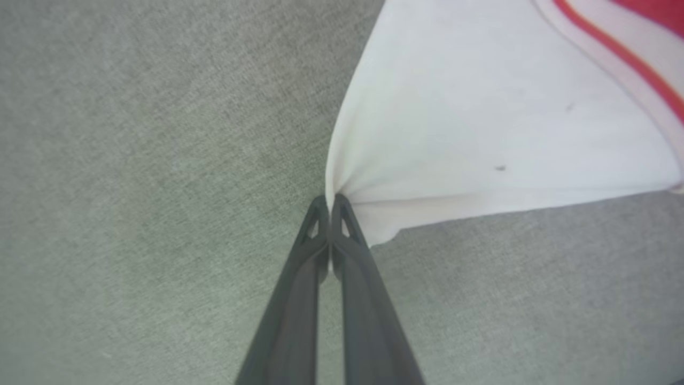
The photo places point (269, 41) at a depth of 4 inches.
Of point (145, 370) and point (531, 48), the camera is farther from point (145, 370).
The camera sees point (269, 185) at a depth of 4 inches.
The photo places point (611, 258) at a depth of 4 inches.
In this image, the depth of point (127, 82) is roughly 4 inches.
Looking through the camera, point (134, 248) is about 5 inches away.
